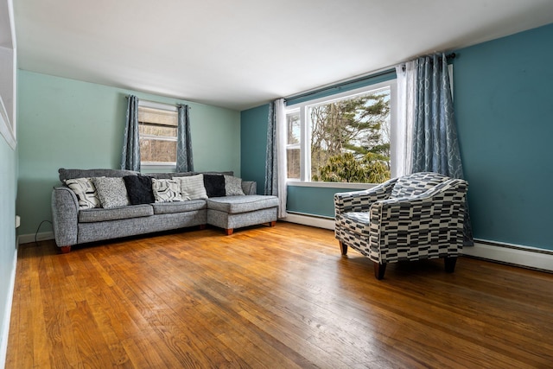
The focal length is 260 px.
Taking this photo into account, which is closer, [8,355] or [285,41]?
[8,355]

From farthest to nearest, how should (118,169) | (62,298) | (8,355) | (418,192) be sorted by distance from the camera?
(118,169)
(418,192)
(62,298)
(8,355)

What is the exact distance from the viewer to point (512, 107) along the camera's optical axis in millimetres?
2465

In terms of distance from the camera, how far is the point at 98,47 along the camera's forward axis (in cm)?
271

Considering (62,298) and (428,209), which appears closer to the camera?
(62,298)

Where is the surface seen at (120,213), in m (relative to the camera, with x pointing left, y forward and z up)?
(1.92, 3.18, -0.36)

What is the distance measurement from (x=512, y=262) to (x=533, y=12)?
2.18 m

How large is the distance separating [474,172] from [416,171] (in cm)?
54

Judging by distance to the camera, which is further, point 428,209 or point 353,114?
point 353,114

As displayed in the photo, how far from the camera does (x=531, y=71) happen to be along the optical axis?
7.78ft

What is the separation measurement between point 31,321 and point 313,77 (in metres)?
3.66

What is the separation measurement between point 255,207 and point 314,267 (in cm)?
173

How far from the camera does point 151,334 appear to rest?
1367 millimetres

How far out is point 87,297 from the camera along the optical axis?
70.2 inches

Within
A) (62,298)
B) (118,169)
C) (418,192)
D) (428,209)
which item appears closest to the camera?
(62,298)

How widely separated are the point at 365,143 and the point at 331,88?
0.99m

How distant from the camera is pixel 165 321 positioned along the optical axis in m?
1.49

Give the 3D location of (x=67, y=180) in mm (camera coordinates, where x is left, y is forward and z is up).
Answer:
(2573, 3182, 53)

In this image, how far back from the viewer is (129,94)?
13.5 feet

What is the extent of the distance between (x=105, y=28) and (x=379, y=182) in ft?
11.5

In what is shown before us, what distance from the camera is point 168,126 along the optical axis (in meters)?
4.60

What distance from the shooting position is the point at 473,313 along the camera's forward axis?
1.59 metres

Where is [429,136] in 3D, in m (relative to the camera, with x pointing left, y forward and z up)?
(-1.69, 2.85, 0.52)
